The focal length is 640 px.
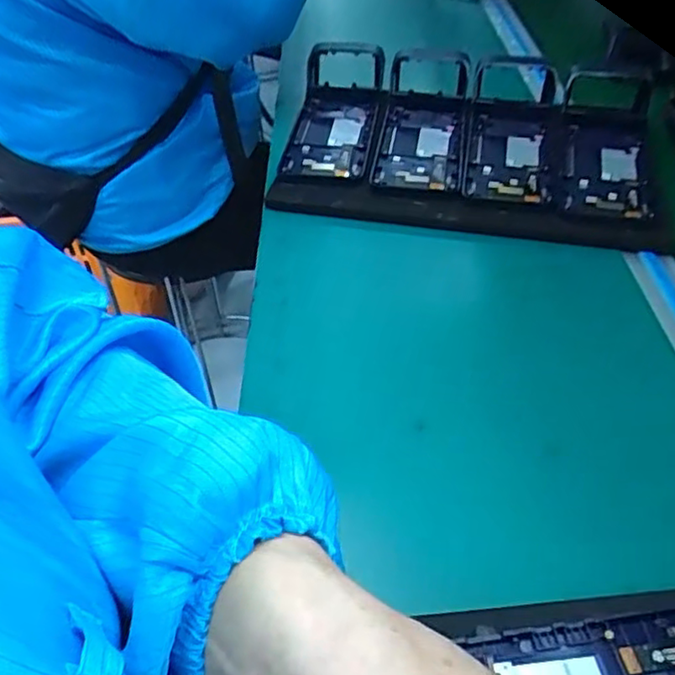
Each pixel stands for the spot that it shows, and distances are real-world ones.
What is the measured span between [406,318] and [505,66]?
306 mm

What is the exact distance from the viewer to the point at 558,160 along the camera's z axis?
1.953 feet

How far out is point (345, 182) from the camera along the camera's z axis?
575 millimetres

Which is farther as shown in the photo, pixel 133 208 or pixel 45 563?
pixel 133 208

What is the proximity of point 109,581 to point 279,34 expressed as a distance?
0.573 m

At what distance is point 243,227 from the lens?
2.943 ft

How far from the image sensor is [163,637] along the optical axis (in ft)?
0.635

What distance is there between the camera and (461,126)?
624mm

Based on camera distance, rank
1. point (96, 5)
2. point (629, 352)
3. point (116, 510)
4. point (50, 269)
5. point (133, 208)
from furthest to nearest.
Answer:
point (133, 208) → point (96, 5) → point (629, 352) → point (50, 269) → point (116, 510)

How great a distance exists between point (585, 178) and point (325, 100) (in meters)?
0.280

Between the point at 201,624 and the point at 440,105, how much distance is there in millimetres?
591

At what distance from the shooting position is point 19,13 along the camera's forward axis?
0.628 m

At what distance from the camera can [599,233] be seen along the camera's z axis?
1.742ft

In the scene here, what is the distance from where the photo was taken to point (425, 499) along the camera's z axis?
21.62 inches

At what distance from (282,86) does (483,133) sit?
0.285m

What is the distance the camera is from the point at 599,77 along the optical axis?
0.648 meters

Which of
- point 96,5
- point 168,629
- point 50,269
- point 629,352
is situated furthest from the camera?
point 96,5

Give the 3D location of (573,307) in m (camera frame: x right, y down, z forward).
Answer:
(0.184, -0.023, 0.500)

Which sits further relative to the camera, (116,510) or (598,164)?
(598,164)

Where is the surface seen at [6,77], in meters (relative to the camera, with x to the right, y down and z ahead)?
(-0.351, -0.275, 0.682)

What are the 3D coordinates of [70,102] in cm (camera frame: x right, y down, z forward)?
(-29.2, -25.7, 70.1)

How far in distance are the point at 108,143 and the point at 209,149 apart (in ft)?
0.407
